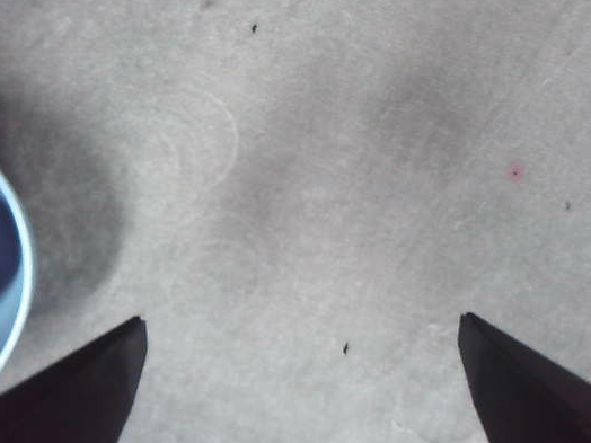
How far left or right of the fingertips is the bowl at (1, 280) (cm)?
=> left 12.8 cm
How far in front of the end effector tip, along its axis, is the bowl at (1, 280) (cm)?
=> roughly 8.7 cm
